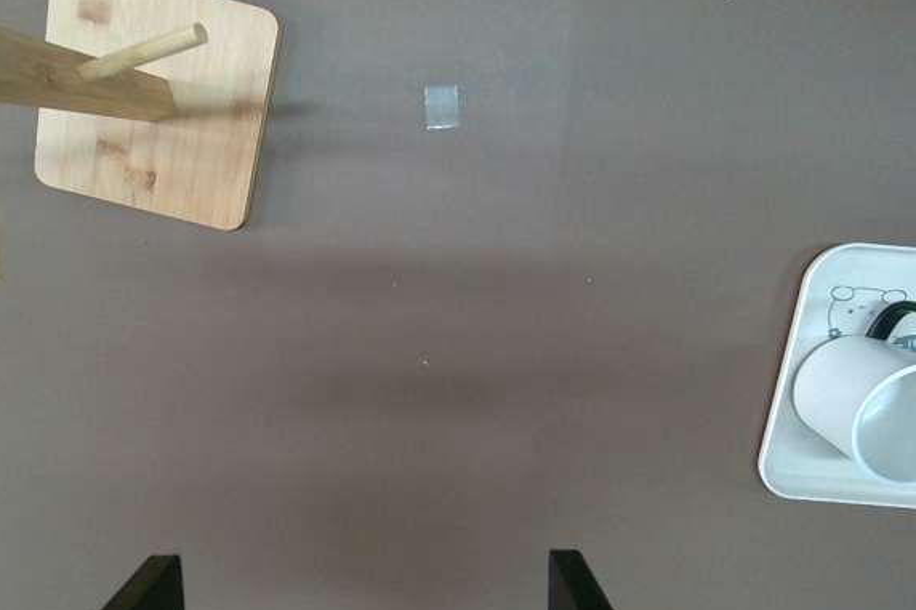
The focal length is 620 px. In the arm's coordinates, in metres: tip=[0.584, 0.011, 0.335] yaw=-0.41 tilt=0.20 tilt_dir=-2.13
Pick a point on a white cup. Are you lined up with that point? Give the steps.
White cup: at (857, 381)
Spot straight below the gripper: (408, 289)
Gap right in the picture ≈ 0.322 m
Gap up in the picture ≈ -0.056 m
Picture right, in the arm's axes = (cos(yaw), sin(yaw)) = (cos(-0.41), sin(-0.41)) = (0.917, -0.399)
Picture up, in the arm's axes = (-sin(yaw), cos(yaw)) = (0.399, 0.917)
Move = gap right × picture right + gap up × picture up = 0.322 × (0.917, -0.399) + (-0.056) × (0.399, 0.917) = (0.273, -0.180) m
Target = tip + move = (0.584, 0.011) + (0.273, -0.180) = (0.857, -0.169) m
Distance to move = √(0.273² + (-0.180)²) = 0.327 m
Lined up (within 0.02 m)? 0.327 ≥ 0.02, so no
